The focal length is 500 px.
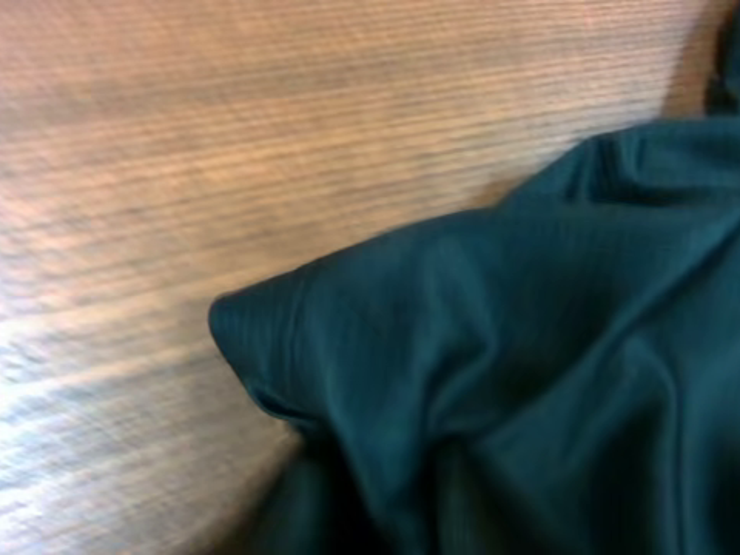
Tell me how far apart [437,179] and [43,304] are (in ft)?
0.288

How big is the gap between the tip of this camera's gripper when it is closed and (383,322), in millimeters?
26

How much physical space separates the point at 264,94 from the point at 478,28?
6.2cm

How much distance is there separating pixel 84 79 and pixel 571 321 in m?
0.120

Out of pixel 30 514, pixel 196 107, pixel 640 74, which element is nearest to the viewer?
pixel 30 514

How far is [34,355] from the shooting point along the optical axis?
0.312ft

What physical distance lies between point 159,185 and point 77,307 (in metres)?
0.029

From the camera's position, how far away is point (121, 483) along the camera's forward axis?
9.4cm

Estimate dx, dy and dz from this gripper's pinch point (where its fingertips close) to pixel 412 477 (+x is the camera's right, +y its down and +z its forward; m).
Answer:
(0.006, 0.005, 0.001)

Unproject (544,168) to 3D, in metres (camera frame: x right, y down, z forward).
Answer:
(0.046, -0.029, 0.130)

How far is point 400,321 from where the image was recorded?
0.104 metres

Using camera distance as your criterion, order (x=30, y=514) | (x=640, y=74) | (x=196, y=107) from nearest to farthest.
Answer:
(x=30, y=514) < (x=196, y=107) < (x=640, y=74)

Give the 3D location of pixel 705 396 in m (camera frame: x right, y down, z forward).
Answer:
(0.084, 0.030, 0.121)

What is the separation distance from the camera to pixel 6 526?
3.49 inches

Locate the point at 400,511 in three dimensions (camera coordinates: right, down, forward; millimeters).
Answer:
(6, 44, 94)

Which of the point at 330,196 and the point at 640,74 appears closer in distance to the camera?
the point at 330,196

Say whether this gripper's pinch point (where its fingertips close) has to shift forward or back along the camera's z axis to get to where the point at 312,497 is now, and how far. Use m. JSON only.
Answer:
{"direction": "back", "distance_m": 0.020}

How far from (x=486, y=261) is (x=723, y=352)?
7.0 centimetres

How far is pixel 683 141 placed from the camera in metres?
0.134

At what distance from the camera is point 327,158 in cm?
11.7

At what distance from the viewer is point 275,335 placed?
9.8 cm

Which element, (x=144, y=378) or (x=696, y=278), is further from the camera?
(x=696, y=278)

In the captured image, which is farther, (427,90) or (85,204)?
(427,90)

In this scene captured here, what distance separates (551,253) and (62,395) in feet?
0.349

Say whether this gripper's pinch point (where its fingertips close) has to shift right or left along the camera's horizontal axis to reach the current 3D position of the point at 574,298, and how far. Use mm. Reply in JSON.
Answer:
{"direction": "right", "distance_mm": 46}

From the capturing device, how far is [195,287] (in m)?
0.104

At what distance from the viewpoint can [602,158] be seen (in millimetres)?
130
